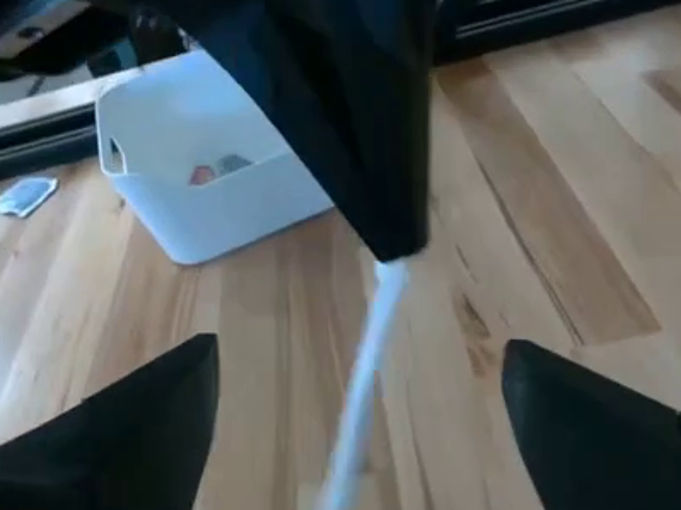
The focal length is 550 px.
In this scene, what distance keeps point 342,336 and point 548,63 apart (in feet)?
0.979

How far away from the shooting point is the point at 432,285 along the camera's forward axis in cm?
30.5

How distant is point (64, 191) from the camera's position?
48.1cm

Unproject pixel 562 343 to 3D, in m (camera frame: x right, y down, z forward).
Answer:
(0.104, 0.042, 0.261)

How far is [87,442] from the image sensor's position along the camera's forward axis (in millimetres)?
61

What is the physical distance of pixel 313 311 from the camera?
0.311 metres

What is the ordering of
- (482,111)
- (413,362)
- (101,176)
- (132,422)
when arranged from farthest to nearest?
(101,176) > (482,111) > (413,362) > (132,422)

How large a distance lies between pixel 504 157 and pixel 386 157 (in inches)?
11.58

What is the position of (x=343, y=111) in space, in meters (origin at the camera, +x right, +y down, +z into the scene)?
(0.001, -0.027, 0.106)

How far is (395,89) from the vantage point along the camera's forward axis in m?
0.097

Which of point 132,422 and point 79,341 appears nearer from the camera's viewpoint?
point 132,422

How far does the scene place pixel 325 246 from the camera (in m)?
0.349

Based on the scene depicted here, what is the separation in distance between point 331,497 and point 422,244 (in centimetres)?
16.3

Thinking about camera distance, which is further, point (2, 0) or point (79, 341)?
point (79, 341)

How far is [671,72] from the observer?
0.402 metres

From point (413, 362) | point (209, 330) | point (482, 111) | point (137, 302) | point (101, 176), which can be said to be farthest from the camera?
point (101, 176)

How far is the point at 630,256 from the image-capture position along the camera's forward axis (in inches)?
11.40

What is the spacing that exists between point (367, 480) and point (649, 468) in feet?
0.594

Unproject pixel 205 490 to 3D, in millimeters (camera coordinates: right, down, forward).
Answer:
(-61, 107, 245)

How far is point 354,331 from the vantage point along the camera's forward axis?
0.294 metres

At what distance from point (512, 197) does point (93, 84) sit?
0.549m

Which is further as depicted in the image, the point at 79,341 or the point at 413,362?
the point at 79,341

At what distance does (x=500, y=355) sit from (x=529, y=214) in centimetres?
10.3
